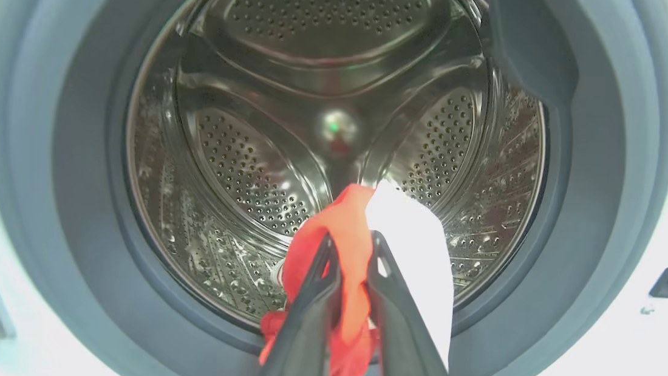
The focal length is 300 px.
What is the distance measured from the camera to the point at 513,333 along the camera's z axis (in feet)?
0.61

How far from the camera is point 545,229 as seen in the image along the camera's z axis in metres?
0.17

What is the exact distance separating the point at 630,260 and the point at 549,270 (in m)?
0.04

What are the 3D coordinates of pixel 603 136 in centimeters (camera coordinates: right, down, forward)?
(11.9, -2.3, 12.1)

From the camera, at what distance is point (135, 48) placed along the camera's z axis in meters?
0.14

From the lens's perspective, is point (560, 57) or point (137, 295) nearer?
point (560, 57)

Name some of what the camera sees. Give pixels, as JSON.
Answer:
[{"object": "steel drum", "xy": [328, 70]}, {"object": "red-and-white garment", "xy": [413, 246]}]

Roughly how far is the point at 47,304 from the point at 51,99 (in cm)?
10.1

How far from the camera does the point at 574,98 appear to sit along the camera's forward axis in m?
0.12

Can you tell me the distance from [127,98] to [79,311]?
117 mm

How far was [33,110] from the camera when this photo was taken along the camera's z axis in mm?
111

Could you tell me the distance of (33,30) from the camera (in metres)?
0.10

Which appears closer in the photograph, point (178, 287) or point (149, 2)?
point (149, 2)

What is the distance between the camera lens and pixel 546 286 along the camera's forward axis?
6.75 inches

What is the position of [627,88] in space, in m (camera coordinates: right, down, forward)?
(0.112, -0.038, 0.102)

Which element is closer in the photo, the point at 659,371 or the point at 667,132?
the point at 667,132

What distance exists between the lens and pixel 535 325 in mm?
173

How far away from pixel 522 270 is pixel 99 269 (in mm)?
264
